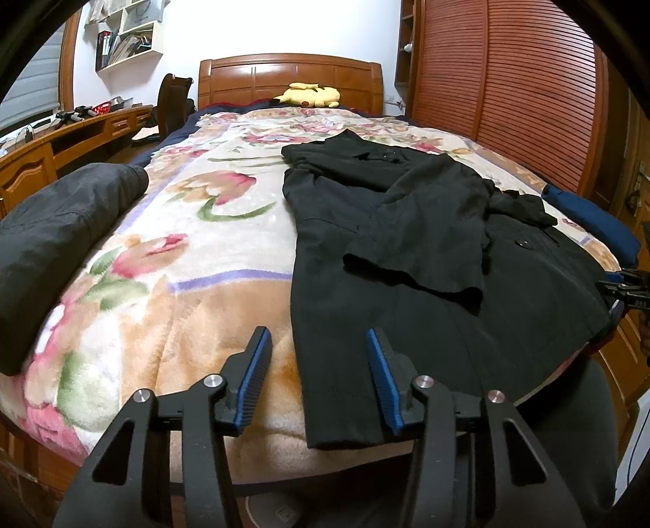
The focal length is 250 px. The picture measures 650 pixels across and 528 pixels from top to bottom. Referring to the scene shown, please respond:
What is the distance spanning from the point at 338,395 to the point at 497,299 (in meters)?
0.137

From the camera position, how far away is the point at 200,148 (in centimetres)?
59.5

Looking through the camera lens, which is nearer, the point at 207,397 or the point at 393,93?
the point at 207,397

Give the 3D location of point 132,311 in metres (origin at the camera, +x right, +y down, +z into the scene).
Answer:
(-0.127, 0.025, 0.137)

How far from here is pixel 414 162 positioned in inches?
19.12

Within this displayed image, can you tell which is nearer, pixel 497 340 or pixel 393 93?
pixel 497 340

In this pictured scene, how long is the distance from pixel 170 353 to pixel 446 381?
0.476 feet

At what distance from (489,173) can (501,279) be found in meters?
0.606

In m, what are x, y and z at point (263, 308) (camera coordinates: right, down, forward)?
(-0.032, 0.020, 0.147)

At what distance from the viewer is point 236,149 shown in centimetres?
53.0

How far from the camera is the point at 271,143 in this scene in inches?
22.60

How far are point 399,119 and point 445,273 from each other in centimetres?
169.9

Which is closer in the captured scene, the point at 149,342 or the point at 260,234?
the point at 149,342

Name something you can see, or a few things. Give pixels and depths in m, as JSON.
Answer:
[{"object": "bed", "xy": [228, 284], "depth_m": 0.161}, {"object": "black coat", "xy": [406, 260], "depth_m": 0.166}]

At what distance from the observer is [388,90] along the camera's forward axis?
154.2 cm

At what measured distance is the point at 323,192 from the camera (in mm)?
299

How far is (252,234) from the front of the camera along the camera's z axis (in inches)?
9.12

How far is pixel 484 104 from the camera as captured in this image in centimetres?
79.6
